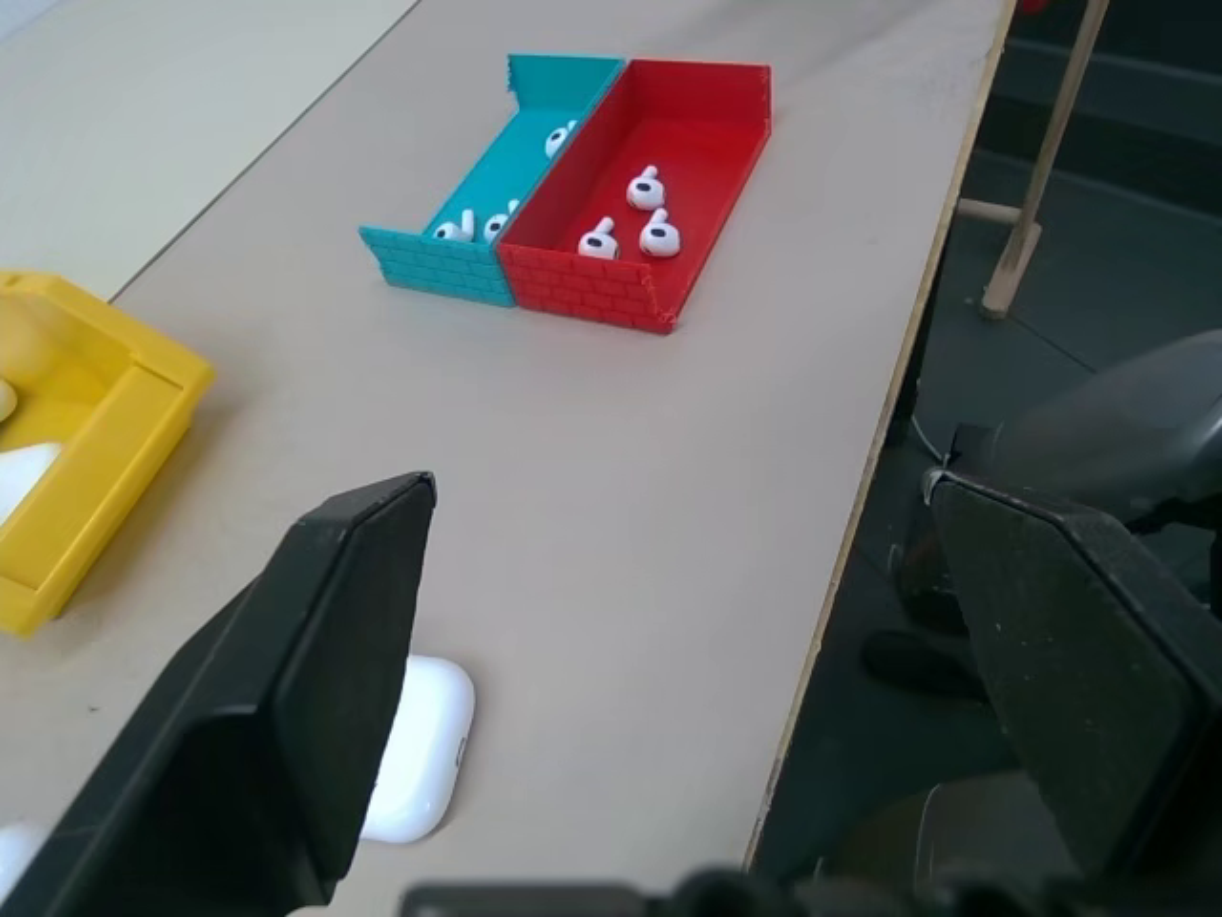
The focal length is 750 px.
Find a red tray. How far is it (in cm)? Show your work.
Location: (684, 119)
Opposite edges: (567, 148), (721, 224)
Span in pixels = sqrt((721 - 567)^2 + (224 - 148)^2) = 172 px
Real span: about 8.0 cm
Depth = focal length * real span / span in pixels = 750 * 8.0 / 172 = 34.9 cm
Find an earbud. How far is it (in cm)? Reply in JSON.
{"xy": [659, 237], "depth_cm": 31.3}
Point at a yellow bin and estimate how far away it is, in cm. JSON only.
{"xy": [121, 409], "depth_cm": 27.3}
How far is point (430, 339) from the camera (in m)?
0.32
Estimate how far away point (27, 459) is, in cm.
28.2
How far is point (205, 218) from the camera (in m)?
0.41
